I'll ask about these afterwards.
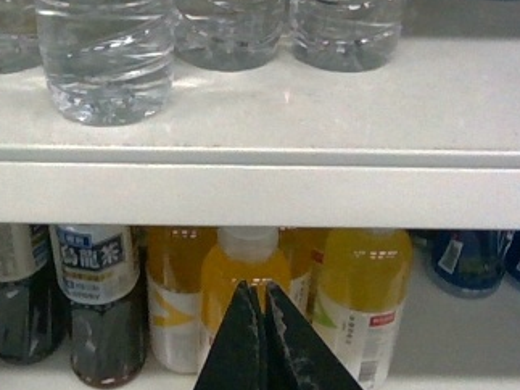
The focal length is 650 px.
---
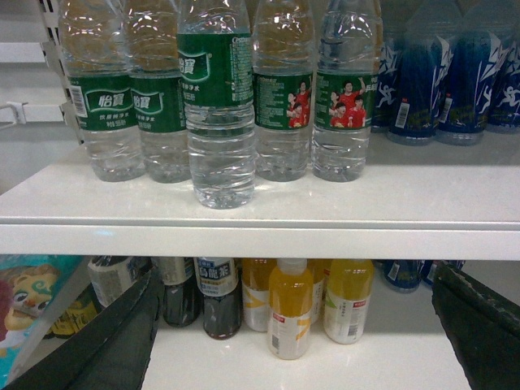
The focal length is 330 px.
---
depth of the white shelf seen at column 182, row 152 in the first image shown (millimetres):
289
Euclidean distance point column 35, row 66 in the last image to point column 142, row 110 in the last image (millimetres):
390
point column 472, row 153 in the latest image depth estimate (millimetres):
459
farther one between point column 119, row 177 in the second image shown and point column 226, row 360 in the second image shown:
point column 226, row 360 in the second image shown
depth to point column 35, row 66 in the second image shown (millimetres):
565
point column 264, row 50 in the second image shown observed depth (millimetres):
311
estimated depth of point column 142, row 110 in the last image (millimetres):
330
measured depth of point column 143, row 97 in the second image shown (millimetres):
320
